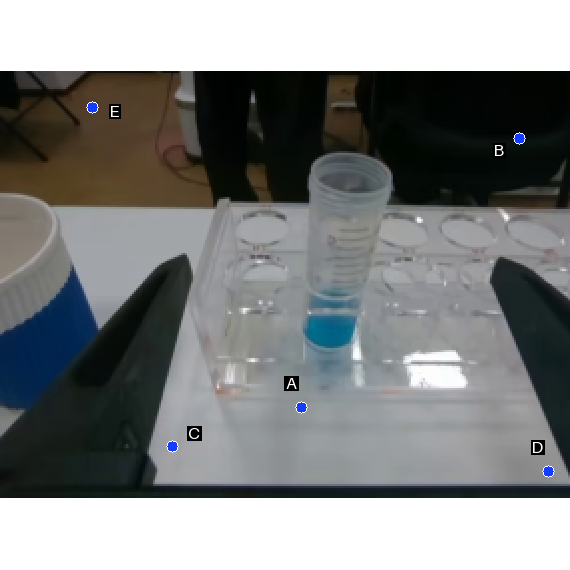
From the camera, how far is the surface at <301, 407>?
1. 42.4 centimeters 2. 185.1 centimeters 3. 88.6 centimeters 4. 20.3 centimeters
4.
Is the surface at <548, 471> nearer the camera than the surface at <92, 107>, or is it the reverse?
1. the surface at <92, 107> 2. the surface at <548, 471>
2.
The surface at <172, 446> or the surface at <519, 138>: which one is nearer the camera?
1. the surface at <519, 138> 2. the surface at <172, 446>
2.
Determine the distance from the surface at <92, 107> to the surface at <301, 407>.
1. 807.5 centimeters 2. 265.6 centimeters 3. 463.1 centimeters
2.
